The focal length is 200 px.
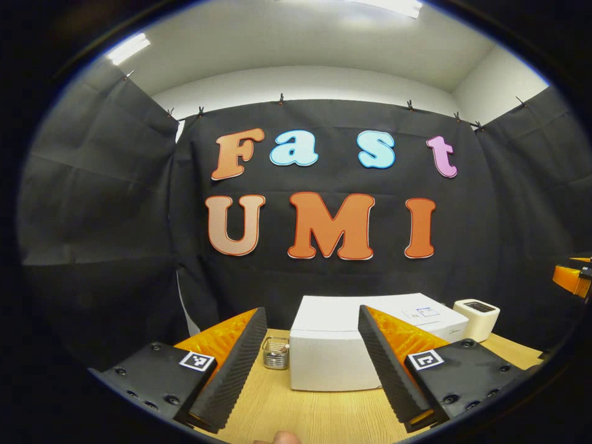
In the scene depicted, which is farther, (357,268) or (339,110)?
(339,110)

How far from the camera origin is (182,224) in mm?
965

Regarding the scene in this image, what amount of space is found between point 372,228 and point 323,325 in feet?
1.890

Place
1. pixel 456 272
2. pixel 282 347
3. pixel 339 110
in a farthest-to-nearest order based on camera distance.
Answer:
1. pixel 339 110
2. pixel 456 272
3. pixel 282 347

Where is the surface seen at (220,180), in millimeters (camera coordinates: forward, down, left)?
(940, -238, 388)

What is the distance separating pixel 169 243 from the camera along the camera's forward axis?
906 millimetres

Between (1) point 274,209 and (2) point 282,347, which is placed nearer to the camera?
(2) point 282,347

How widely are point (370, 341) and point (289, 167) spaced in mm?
901

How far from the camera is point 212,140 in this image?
3.242 ft

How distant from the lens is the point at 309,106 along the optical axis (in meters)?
0.953

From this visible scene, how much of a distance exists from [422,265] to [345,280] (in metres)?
0.382

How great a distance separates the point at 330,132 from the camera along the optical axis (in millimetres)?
914

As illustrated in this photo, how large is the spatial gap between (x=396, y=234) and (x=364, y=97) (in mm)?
968

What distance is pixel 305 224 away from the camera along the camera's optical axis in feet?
2.812

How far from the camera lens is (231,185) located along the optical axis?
92.9 centimetres

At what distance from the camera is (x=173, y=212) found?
0.956 metres

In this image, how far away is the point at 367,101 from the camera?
94.6 centimetres

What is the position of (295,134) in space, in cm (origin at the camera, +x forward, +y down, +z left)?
(93.1, -51.3, 0.7)

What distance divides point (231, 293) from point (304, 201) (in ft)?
2.034

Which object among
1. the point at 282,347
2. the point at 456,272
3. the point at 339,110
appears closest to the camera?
the point at 282,347

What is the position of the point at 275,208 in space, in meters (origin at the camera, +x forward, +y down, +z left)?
(0.880, -0.067, 0.090)

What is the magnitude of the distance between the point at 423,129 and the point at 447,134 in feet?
0.582
